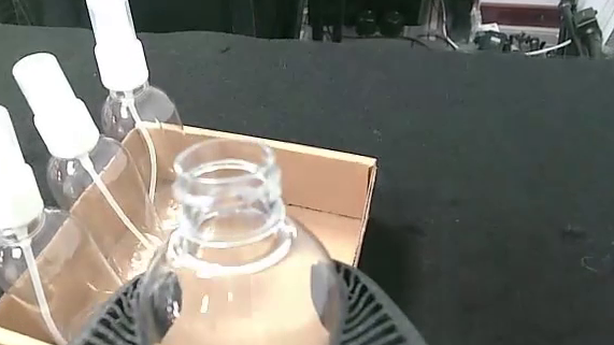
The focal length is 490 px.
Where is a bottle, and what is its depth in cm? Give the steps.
Pixel: (94, 181)
Edge pixels: (50, 190), (114, 141)
Size in the image = sqrt((114 - 50)^2 + (190 - 141)^2) = 81 px
True size: about 3.7 cm
Depth = focal length * true size / size in the image = 490 * 3.7 / 81 = 22.4 cm
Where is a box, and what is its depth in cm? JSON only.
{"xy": [328, 184], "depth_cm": 27.5}
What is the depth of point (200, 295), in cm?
10.2
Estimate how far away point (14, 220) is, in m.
0.179
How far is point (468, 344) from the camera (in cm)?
24.3
